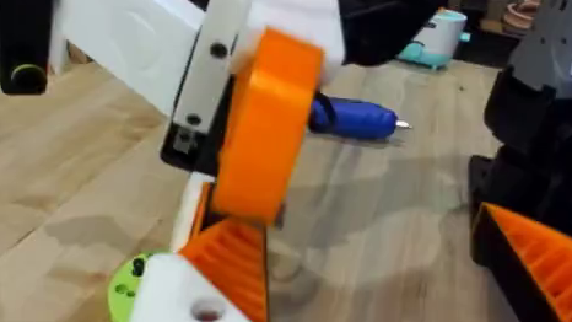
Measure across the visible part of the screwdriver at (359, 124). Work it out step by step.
True size ≈ 4.6 cm
Edges: (357, 138), (363, 101)
Size in pixels = √((363 − 357)² + (138 − 101)²) = 37 px
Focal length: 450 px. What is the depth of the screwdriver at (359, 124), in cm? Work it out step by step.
Distance from the camera = focal length × true size ÷ size in pixels = 450 × 4.6 ÷ 37 = 55.9 cm
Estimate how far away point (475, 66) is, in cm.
84.8
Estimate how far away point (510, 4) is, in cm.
146.7
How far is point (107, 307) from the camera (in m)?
0.338
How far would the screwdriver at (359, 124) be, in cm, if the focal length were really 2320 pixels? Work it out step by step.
Distance from the camera = focal length × true size ÷ size in pixels = 2320 × 4.6 ÷ 37 = 288.4 cm
